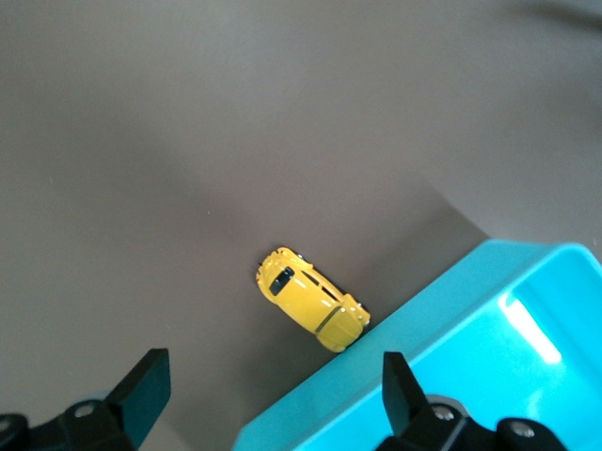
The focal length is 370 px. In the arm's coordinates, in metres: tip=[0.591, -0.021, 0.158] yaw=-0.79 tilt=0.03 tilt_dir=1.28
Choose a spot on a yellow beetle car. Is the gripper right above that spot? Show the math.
Yellow beetle car: at (289, 281)
Spot straight below the gripper: (290, 283)
Offset right in the image ≈ -0.001 m
Offset up in the image ≈ 0.001 m
Image right, in the arm's axes = (cos(yaw), sin(yaw)) = (cos(-0.79), sin(-0.79)) = (0.704, -0.710)
Image up, in the arm's axes = (-sin(yaw), cos(yaw)) = (0.710, 0.704)
Move = offset right × image right + offset up × image up = -0.001 × (0.704, -0.710) + 0.001 × (0.710, 0.704) = (0.000, 0.001) m
Target = tip + move = (0.591, -0.021) + (0.000, 0.001) = (0.591, -0.020) m
Length of the move = √(0.000² + 0.001²) = 0.001 m
Lined up (within 0.02 m)? 0.001 < 0.02, so yes
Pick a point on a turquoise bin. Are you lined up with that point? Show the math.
Turquoise bin: at (500, 337)
Spot straight below the gripper: (290, 283)
Offset right in the image ≈ 0.194 m
Offset up in the image ≈ -0.061 m
Image right, in the arm's axes = (cos(yaw), sin(yaw)) = (cos(-0.79), sin(-0.79)) = (0.704, -0.710)
Image up, in the arm's axes = (-sin(yaw), cos(yaw)) = (0.710, 0.704)
Move = offset right × image right + offset up × image up = 0.194 × (0.704, -0.710) + (-0.061) × (0.710, 0.704) = (0.093, -0.181) m
Target = tip + move = (0.591, -0.021) + (0.093, -0.181) = (0.684, -0.202) m
Length of the move = √(0.093² + (-0.181)²) = 0.203 m
Lined up (within 0.02 m)? 0.203 ≥ 0.02, so no
